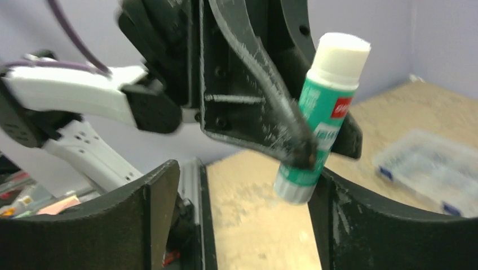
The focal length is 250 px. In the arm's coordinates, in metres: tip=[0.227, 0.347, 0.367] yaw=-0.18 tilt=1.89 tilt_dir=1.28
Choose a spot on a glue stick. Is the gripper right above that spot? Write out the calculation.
Glue stick: at (331, 84)
Where the gripper would land: (240, 181)
Offset right in the picture ≈ 0.054 m
Offset up in the picture ≈ -0.033 m (as if seen from straight overhead; perspective puts the point's pixel above the landing spot)
Picture right, in the arm's axes = (cos(yaw), sin(yaw)) = (cos(-0.18), sin(-0.18)) = (0.984, -0.179)
Picture up, in the arm's axes = (-sin(yaw), cos(yaw)) = (0.179, 0.984)
Move = offset right × picture right + offset up × picture up = 0.054 × (0.984, -0.179) + (-0.033) × (0.179, 0.984) = (0.047, -0.042) m
Goal = tip + move = (0.227, 0.347) + (0.047, -0.042) = (0.274, 0.305) m
Length of the move = √(0.047² + (-0.042)²) = 0.063 m
Lined up (within 0.02 m)? 0.063 ≥ 0.02, so no
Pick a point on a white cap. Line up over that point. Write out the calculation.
White cap: at (342, 52)
Where the gripper would land: (240, 181)
Offset right in the picture ≈ 0.060 m
Offset up in the picture ≈ -0.033 m (as if seen from straight overhead; perspective puts the point's pixel above the landing spot)
Picture right, in the arm's axes = (cos(yaw), sin(yaw)) = (cos(-0.18), sin(-0.18)) = (0.984, -0.179)
Picture up, in the arm's axes = (-sin(yaw), cos(yaw)) = (0.179, 0.984)
Move = offset right × picture right + offset up × picture up = 0.060 × (0.984, -0.179) + (-0.033) × (0.179, 0.984) = (0.053, -0.043) m
Goal = tip + move = (0.227, 0.347) + (0.053, -0.043) = (0.280, 0.304) m
Length of the move = √(0.053² + (-0.043)²) = 0.068 m
Lined up before moving (within 0.02 m)? 0.068 ≥ 0.02, so no
